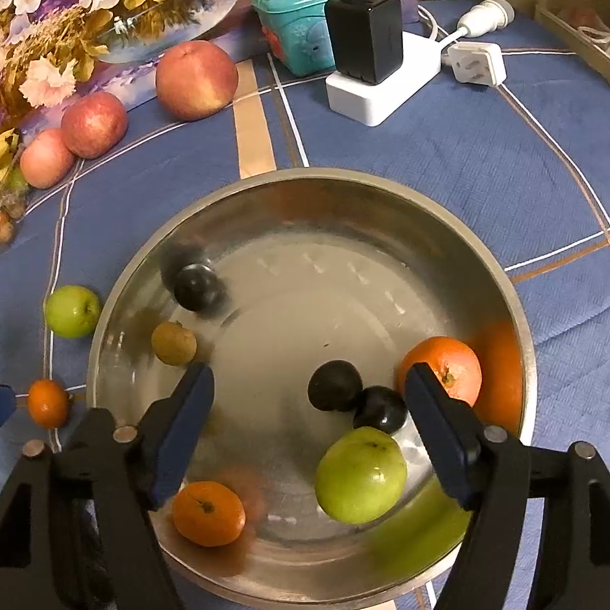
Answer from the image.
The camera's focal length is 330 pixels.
farther item, the dark plum at 334,384 vs the teal box at 288,7: the teal box
range to the wide stainless steel bowl at 331,264: 7.5 inches
the dark plum at 334,384 grip opening: 1.0 inches
